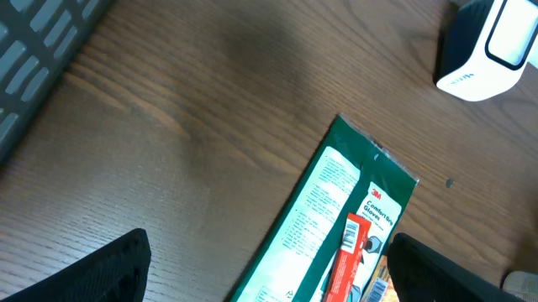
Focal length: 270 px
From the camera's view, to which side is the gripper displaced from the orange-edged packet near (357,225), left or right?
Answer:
Left.
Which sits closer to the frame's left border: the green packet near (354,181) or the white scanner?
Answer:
The green packet.
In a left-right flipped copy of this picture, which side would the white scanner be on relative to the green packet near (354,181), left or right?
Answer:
Left.
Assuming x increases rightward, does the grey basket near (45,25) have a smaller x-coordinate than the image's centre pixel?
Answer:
Yes.
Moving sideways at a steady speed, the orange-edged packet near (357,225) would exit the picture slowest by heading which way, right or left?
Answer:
Left.
